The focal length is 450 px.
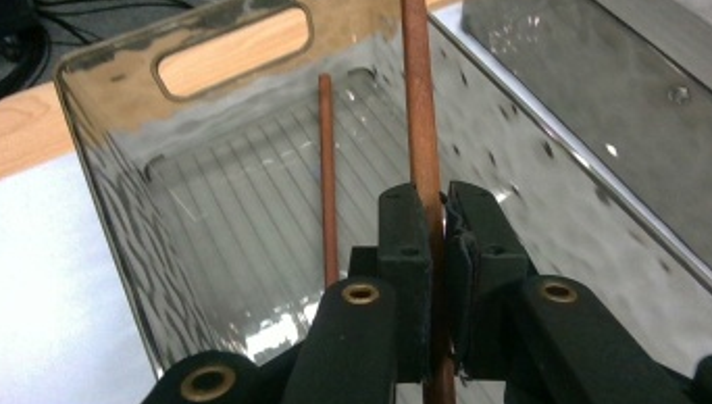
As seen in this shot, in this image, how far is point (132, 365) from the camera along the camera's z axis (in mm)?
211

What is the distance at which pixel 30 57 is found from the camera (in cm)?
128.1

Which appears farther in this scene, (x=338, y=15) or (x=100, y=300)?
(x=338, y=15)

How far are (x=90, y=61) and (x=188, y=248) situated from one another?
0.096 meters

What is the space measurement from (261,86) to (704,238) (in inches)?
9.66

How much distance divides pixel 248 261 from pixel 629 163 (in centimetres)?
20.1

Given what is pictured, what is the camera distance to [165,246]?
21.9 cm

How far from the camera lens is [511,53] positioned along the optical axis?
27.2cm

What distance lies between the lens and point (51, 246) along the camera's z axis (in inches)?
9.71

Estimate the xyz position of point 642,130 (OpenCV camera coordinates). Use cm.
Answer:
(13.7, -3.5, 20.7)

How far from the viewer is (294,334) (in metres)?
0.210

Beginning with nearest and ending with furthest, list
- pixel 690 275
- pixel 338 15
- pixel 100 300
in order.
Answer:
pixel 690 275
pixel 100 300
pixel 338 15

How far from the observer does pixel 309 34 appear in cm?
25.7

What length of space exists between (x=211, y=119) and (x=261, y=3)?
75 mm

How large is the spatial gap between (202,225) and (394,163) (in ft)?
0.353

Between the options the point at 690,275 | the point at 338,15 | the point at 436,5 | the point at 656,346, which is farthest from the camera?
the point at 436,5

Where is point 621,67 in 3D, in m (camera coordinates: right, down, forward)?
(0.123, -0.063, 0.201)

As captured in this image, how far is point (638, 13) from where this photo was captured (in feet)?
1.000

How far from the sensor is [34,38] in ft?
4.331

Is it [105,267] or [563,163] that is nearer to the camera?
[563,163]

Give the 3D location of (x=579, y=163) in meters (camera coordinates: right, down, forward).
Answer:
(0.081, -0.014, 0.158)

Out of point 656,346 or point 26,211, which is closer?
point 656,346

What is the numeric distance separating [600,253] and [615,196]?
1.17 inches
